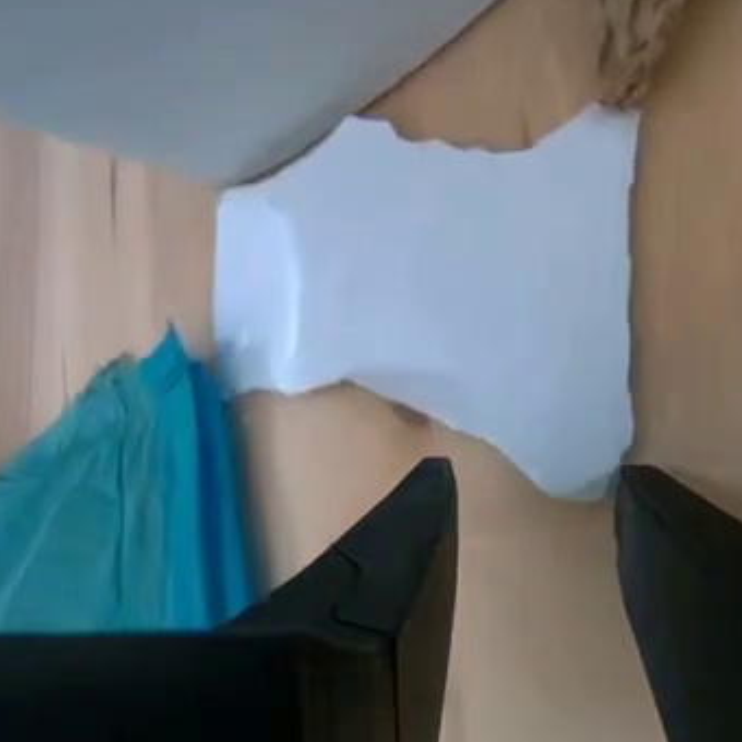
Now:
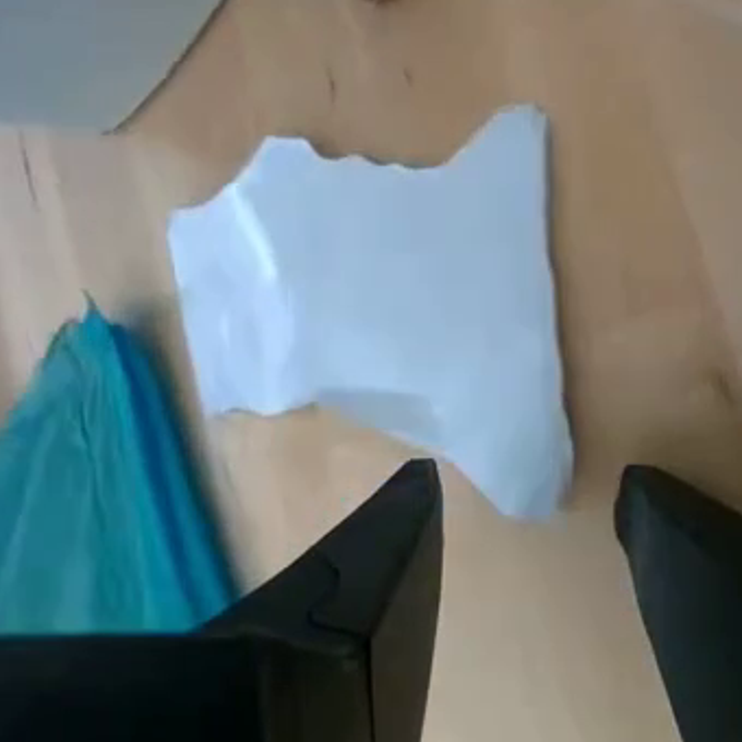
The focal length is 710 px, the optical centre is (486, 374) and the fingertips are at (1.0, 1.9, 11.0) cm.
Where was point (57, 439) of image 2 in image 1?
[84, 480]
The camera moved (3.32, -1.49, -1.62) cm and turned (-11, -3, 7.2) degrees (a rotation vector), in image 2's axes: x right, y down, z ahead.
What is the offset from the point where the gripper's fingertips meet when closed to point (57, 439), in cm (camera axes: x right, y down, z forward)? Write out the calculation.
In image 1: (84, 480)
Lens distortion: small
Corrected for the turn = (84, 480) rotated by (11, 3, -7.2) degrees = (145, 387)
Parallax in x = 145 - 57 = 88 px
Pixels from centre = 145 - 486 = -341 px
Depth = (focal length * move right - pixels from centre * move ahead) / parallax = (710 * 3.32 - (-341) * (-1.62)) / 88 = (2357.2 - 552.42) / 88 = 1804.78 / 88 = 20.5 cm
Right of the camera ~ -12.5 cm
Down from the camera ~ 1.9 cm
Offset = (right, down, depth) - fingertips = (-12.5, 1.9, 20.5) - (1.0, 1.9, 11.0) = (-13.5, 0.0, 9.5) cm
Between the fingers? no
